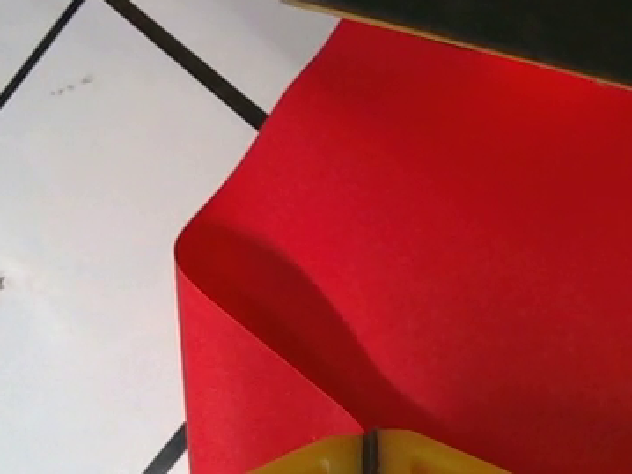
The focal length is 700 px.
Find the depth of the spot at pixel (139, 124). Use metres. 0.154
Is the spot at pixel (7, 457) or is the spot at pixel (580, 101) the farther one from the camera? spot at pixel (7, 457)
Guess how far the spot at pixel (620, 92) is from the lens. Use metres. 0.108
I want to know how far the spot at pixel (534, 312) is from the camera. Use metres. 0.107
